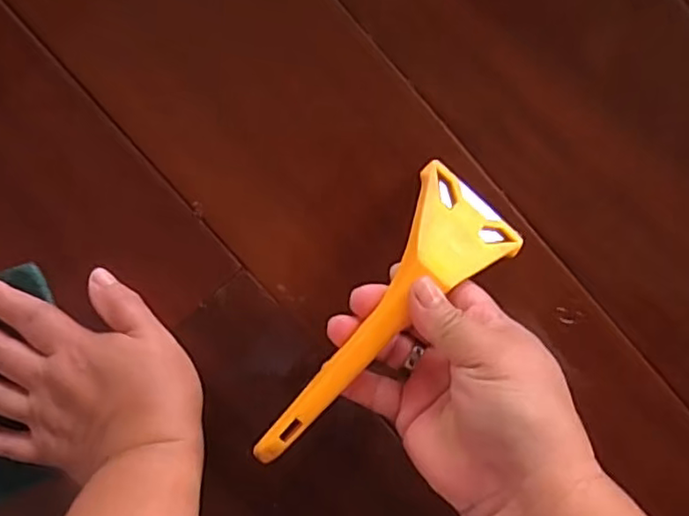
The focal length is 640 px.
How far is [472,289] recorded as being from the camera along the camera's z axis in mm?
302

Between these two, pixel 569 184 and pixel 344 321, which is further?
pixel 569 184

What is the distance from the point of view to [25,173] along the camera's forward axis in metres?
0.337

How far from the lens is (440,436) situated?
0.272 meters

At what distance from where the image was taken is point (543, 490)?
0.780 feet

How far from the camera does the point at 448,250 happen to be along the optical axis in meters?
0.301

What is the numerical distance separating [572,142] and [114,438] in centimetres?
27.1

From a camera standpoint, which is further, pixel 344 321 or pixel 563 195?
pixel 563 195

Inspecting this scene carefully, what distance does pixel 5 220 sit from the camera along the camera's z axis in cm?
33.9

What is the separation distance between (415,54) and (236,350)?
0.589 ft

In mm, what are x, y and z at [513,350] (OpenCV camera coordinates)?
(68, 37, 254)

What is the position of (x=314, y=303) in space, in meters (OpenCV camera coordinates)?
(-0.016, 0.024, 0.334)

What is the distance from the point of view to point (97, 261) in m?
0.338

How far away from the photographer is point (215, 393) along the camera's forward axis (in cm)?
34.1

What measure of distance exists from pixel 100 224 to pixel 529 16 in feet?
0.811

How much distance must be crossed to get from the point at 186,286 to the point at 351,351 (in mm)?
103

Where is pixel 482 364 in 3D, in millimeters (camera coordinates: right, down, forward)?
(55, 43, 254)

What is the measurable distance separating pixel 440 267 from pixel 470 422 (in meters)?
0.074

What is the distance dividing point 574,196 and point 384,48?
12.4 centimetres

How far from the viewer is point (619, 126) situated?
325 millimetres
